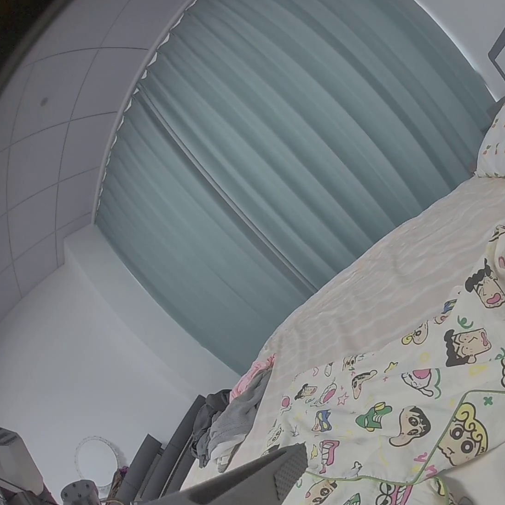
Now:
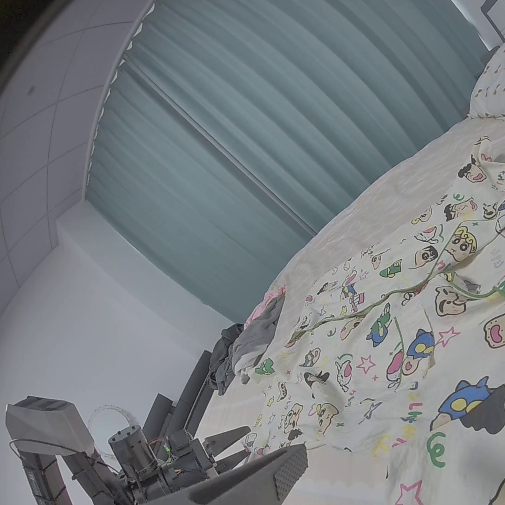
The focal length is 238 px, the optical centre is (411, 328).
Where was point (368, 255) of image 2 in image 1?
[349, 370]
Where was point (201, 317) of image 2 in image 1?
[200, 361]
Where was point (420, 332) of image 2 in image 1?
out of view
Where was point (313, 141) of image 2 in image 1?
[316, 195]
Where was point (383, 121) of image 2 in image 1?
[387, 177]
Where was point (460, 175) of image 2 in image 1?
[468, 286]
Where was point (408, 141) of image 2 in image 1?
[412, 198]
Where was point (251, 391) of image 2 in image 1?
hidden
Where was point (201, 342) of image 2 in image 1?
[196, 387]
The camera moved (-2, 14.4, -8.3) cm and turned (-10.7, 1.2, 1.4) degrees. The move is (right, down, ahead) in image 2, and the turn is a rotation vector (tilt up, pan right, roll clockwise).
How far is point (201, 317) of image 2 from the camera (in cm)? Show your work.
Match in image 1: (200, 361)
Lens distortion: too large to triangulate
Depth ≈ 206.7 cm
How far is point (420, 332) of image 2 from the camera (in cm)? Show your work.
Match in image 1: out of view, so can't triangulate
Depth ≈ 24.1 cm
